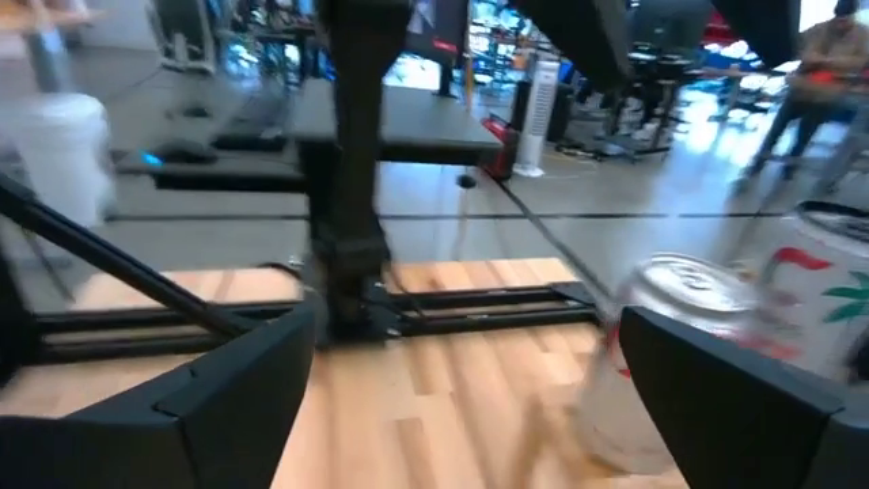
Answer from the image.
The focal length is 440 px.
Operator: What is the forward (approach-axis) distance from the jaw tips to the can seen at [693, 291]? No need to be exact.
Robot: ~0.10 m
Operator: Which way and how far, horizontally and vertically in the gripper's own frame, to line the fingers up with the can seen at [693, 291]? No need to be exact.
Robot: 0.12 m right, 0.04 m down
